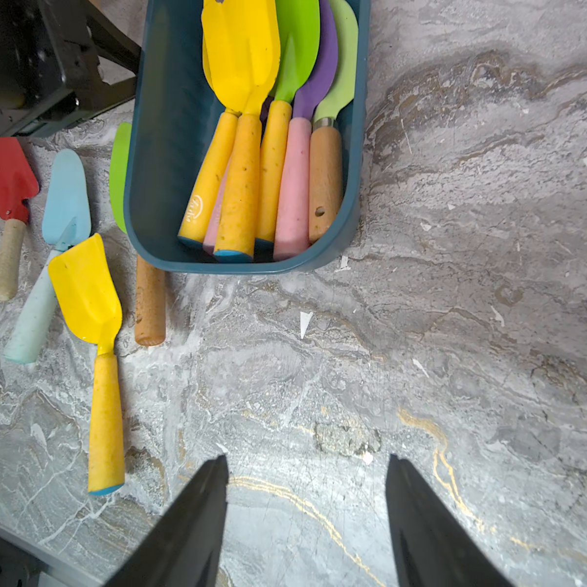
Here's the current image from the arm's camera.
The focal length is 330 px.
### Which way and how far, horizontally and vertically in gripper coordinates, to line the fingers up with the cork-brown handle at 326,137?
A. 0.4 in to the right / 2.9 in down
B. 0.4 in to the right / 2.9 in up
B

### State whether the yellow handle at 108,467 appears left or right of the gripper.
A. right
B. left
B

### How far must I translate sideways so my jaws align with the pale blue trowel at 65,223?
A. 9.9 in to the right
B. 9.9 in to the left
B

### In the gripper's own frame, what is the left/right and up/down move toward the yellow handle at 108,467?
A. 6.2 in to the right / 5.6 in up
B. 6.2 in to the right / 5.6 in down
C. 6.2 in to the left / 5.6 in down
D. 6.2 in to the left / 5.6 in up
C

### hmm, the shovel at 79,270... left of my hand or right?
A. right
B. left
B

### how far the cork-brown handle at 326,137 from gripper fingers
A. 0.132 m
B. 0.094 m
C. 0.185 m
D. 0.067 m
C

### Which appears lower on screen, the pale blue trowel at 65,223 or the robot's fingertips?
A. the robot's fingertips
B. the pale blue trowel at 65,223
A

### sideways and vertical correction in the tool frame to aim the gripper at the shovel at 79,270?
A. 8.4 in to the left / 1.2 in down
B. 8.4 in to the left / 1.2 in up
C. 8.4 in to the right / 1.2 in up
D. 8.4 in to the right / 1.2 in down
A

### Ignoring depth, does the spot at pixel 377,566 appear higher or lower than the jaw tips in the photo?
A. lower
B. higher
A

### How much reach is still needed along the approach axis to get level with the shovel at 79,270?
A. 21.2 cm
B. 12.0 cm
A

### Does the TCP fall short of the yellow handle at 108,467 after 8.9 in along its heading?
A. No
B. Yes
A

